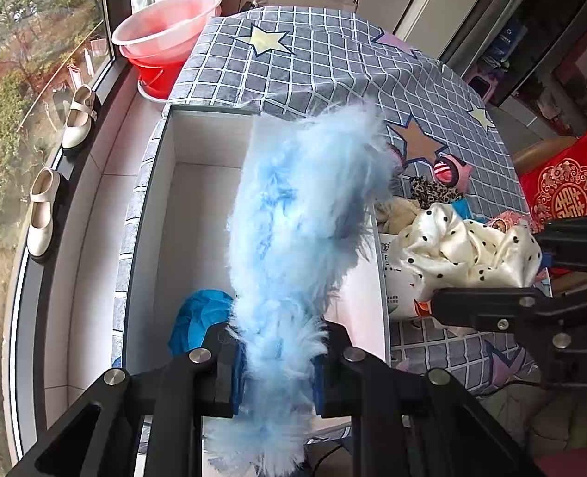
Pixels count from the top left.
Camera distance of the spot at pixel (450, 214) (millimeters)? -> 123
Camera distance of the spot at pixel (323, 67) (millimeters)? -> 471
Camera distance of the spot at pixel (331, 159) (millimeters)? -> 61
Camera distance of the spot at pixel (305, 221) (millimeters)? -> 67
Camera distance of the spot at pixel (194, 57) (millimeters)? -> 408
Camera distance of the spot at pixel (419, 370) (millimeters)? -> 304
